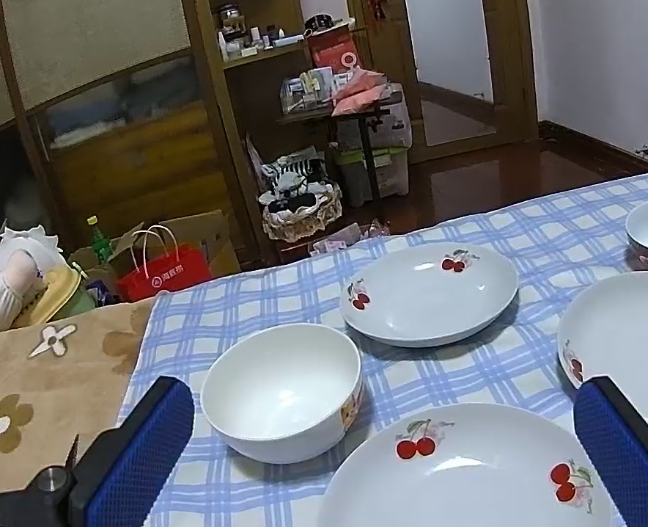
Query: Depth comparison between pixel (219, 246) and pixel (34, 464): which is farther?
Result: pixel (219, 246)
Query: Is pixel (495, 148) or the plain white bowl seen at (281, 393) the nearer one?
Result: plain white bowl seen at (281, 393)
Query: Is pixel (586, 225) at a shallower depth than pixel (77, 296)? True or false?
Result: True
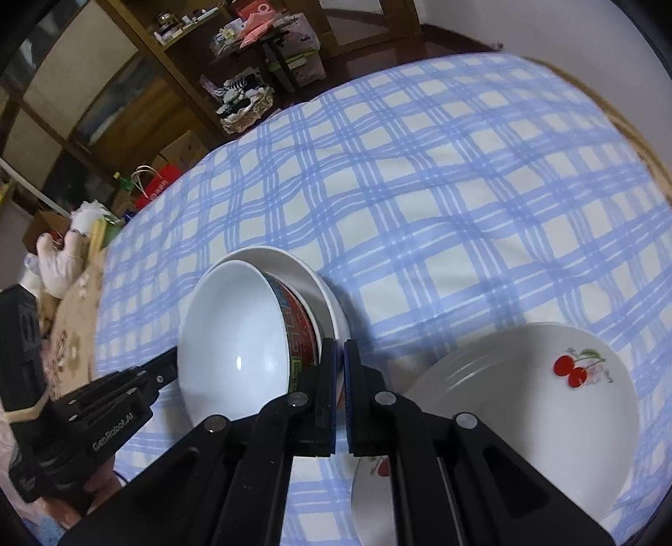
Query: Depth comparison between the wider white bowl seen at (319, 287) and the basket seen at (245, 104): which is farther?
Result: basket
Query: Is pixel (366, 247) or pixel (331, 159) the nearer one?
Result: pixel (366, 247)
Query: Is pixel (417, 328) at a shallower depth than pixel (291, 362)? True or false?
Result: False
